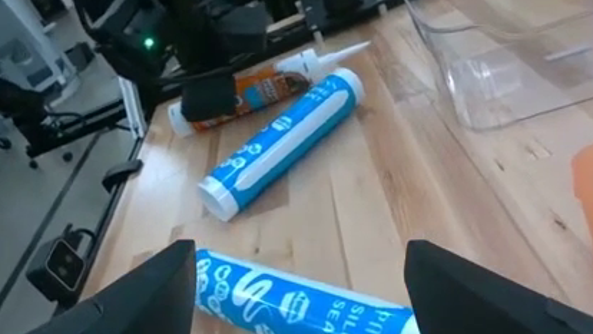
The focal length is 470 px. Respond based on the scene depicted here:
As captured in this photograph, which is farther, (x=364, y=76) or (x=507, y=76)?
(x=364, y=76)

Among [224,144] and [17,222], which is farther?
[17,222]

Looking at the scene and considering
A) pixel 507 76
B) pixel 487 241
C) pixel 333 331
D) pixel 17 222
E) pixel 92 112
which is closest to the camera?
pixel 333 331

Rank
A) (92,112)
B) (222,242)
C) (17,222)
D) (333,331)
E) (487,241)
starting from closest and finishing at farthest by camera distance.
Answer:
(333,331)
(487,241)
(222,242)
(92,112)
(17,222)

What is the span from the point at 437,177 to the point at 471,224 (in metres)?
0.064

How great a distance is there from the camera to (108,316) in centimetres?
6.6

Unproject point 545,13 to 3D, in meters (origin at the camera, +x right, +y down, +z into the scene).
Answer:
(0.285, -0.176, 0.560)

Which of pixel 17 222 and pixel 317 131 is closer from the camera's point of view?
pixel 317 131

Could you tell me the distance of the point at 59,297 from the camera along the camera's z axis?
0.433 m

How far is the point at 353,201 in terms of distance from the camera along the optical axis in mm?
417

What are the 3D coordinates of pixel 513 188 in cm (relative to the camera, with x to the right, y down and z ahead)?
(16.3, 1.6, 36.3)

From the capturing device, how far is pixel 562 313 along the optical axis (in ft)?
0.236

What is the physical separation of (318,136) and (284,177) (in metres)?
0.058

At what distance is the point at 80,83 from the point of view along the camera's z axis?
3.595m

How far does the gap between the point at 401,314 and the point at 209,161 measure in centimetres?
37.1

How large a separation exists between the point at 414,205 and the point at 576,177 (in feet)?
0.429

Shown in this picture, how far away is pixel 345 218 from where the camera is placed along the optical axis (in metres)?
0.403

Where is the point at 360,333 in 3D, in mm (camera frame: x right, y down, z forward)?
(34, 90, 253)

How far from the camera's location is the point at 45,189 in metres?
2.896

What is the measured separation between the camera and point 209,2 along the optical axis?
0.523 metres

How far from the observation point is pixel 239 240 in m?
0.431

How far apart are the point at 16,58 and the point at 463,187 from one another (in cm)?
333.3

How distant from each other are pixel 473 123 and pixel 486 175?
7.5 cm
